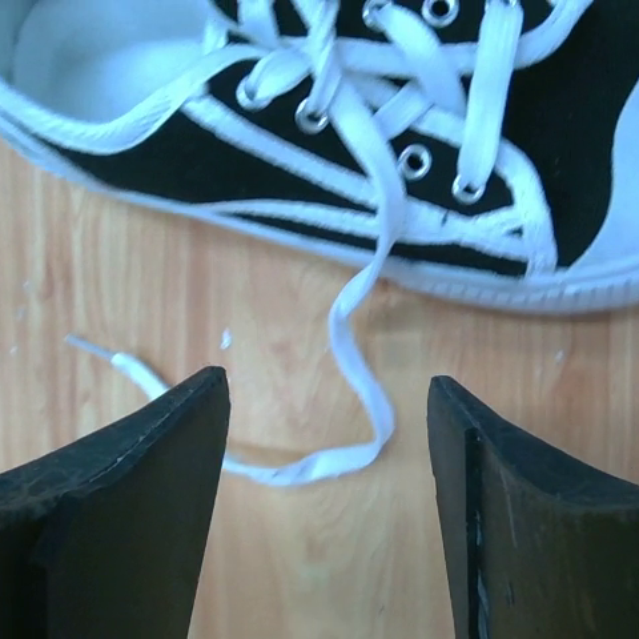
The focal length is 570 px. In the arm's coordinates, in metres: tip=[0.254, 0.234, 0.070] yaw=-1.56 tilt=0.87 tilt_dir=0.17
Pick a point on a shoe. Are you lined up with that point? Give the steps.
Shoe: pixel (555, 187)
Spot straight below the gripper: (362, 363)
Gap right in the image ≈ 0.060 m
Gap up in the image ≈ 0.052 m
Image right, in the arm's axes = (cos(yaw), sin(yaw)) = (cos(-1.56), sin(-1.56)) = (0.011, -1.000)
Image up, in the arm's axes = (-sin(yaw), cos(yaw)) = (1.000, 0.011)
Move = gap right × image right + gap up × image up = 0.060 × (0.011, -1.000) + 0.052 × (1.000, 0.011) = (0.053, -0.059) m
Goal = tip + move = (0.254, 0.234) + (0.053, -0.059) = (0.307, 0.175) m
Length of the move = √(0.053² + (-0.059)²) = 0.079 m
Lined up (within 0.02 m)? 0.079 ≥ 0.02, so no
